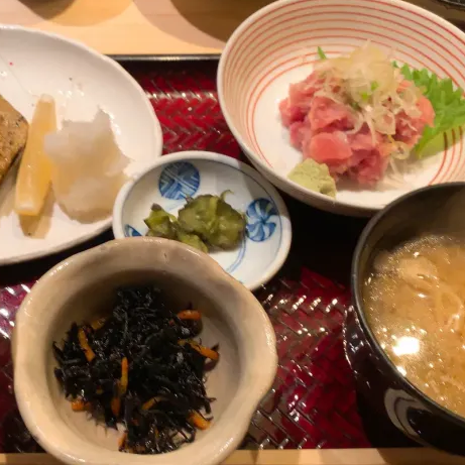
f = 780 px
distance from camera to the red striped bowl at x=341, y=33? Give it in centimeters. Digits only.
39.8
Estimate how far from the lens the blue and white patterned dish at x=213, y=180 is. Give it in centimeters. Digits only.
34.9
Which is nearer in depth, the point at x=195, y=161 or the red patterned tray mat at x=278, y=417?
red patterned tray mat at x=278, y=417
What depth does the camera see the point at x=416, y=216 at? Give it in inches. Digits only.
11.4
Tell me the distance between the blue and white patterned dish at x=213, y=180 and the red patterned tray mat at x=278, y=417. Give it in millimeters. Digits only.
112
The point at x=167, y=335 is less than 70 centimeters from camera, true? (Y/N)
Y
